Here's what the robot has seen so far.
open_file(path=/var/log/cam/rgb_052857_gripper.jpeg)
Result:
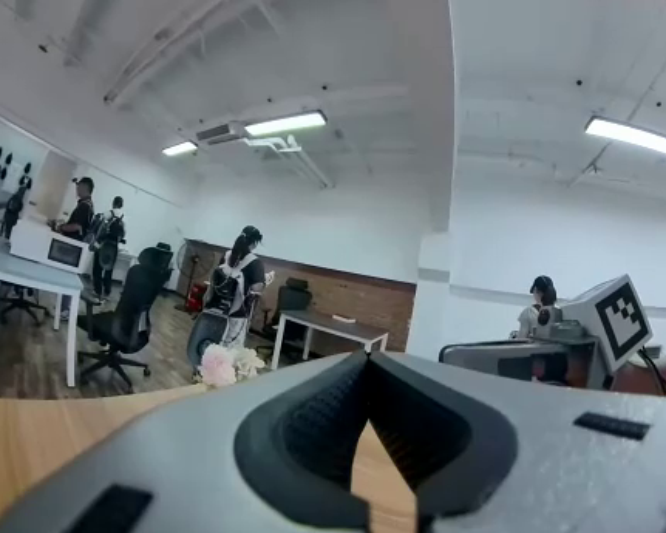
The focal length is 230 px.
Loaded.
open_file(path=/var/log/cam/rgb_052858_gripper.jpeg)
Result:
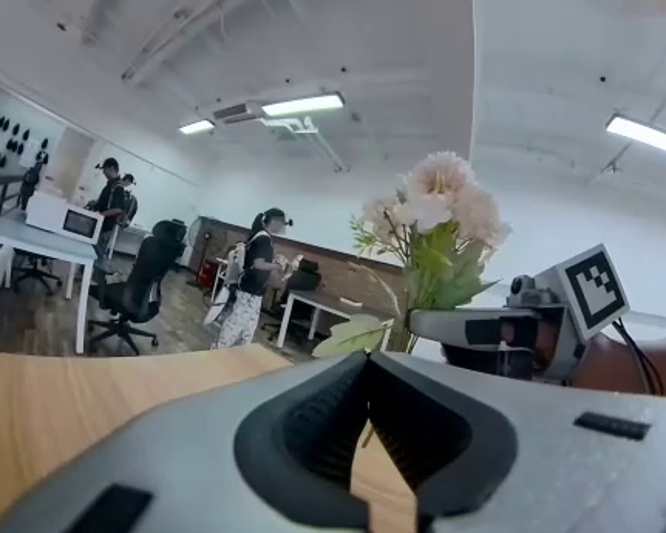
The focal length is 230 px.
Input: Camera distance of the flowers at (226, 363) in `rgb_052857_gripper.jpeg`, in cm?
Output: 42 centimeters
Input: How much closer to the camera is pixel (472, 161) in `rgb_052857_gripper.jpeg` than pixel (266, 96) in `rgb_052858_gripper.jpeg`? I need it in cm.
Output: 49 centimeters
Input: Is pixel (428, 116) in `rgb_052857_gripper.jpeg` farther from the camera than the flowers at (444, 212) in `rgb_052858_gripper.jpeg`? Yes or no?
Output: Yes
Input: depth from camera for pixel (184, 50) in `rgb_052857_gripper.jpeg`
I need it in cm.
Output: 196 centimeters
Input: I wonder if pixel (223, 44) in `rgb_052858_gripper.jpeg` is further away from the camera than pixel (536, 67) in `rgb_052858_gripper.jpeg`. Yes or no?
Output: Yes
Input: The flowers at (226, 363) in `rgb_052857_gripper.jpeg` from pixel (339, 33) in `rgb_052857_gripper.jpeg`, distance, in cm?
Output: 263 centimeters
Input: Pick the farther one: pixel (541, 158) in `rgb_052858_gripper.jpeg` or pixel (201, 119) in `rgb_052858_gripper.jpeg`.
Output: Pixel (201, 119) in `rgb_052858_gripper.jpeg`
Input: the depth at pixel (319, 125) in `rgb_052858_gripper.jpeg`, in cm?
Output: 322 centimeters
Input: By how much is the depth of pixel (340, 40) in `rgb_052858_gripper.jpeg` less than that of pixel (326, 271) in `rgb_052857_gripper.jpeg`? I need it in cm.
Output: 186 centimeters
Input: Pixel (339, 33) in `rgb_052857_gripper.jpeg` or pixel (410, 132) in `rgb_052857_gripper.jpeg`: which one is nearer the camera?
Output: Pixel (339, 33) in `rgb_052857_gripper.jpeg`
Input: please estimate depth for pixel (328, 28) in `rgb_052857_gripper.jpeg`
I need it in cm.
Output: 154 centimeters
